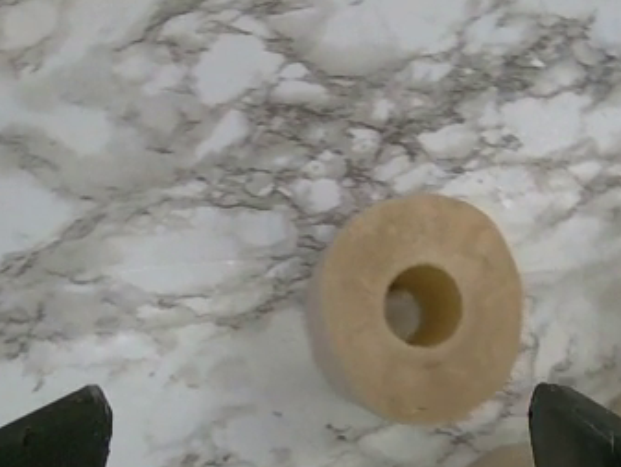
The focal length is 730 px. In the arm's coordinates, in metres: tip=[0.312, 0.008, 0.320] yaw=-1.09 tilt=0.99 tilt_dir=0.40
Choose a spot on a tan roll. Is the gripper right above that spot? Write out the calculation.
Tan roll: at (415, 298)
Going straight down, the gripper lands at: (275, 393)
Error right in the image ≈ 0.075 m
Error up in the image ≈ 0.052 m
Image right, in the arm's axes = (cos(yaw), sin(yaw)) = (cos(-1.09), sin(-1.09)) = (0.462, -0.887)
Image up, in the arm's axes = (-sin(yaw), cos(yaw)) = (0.887, 0.462)
Move = error right × image right + error up × image up = 0.075 × (0.462, -0.887) + 0.052 × (0.887, 0.462) = (0.081, -0.043) m
New position = tip + move = (0.312, 0.008) + (0.081, -0.043) = (0.393, -0.035) m
Distance to move = √(0.081² + (-0.043)²) = 0.092 m
Lined up (within 0.02 m)? 0.092 ≥ 0.02, so no
